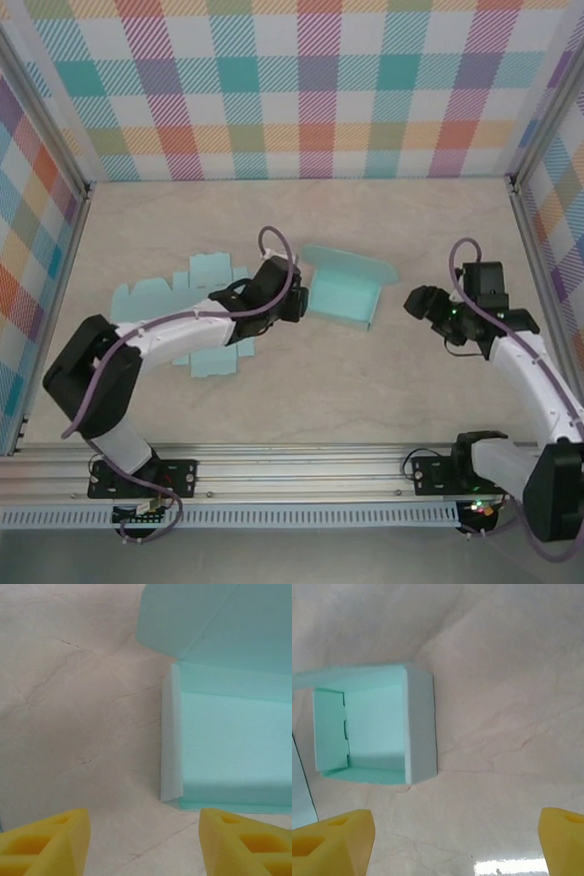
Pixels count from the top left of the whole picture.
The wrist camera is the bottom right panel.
| the tabletop at pixel (x=533, y=706) z distance from camera | 7.2 inches |
| point (x=537, y=770) depth value | 7.2 inches |
| point (x=483, y=671) depth | 8.1 inches |
| point (x=490, y=858) camera range | 8.3 inches |
| closer one (point (x=507, y=832), point (x=323, y=633)) | point (x=507, y=832) |
